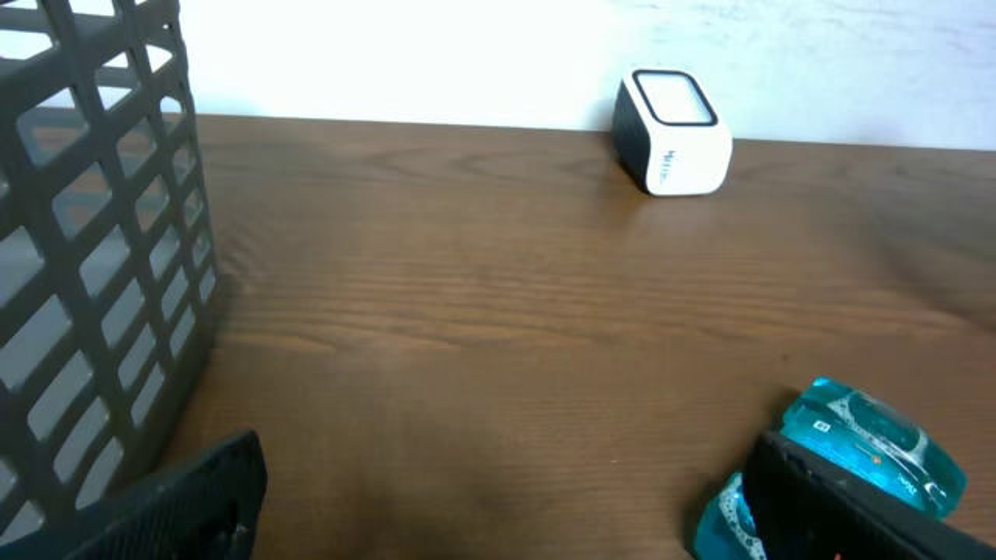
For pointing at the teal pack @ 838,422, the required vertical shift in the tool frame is down.
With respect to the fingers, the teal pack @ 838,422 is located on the right.
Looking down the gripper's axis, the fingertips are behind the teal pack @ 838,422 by 9.4cm.
